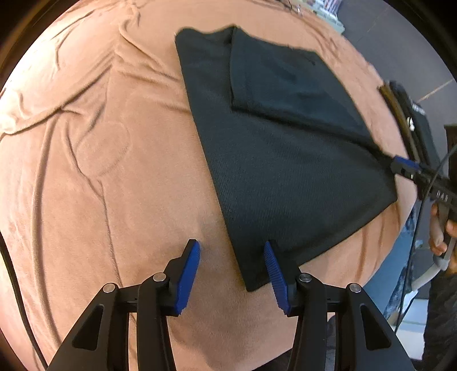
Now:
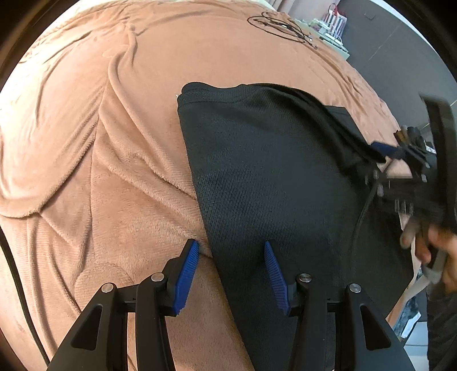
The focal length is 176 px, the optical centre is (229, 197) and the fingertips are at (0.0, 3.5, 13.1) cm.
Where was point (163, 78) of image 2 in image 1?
[163, 30]
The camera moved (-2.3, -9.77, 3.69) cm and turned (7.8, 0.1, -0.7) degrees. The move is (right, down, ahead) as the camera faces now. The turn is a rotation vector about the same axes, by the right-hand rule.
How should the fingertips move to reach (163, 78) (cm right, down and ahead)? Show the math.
Match in image 1: (163, 30)
Lens distortion: too large to triangulate
Depth ~ 16.2 cm
Right of the camera ~ -7.7 cm
Down from the camera ~ -14.1 cm
From the fingertips = (right, down, depth) - fingertips = (-7.7, -14.1, 16.2) - (0.0, 3.5, 13.1) = (-7.7, -17.6, 3.1) cm
If I closed now, would that point be between the fingertips? no
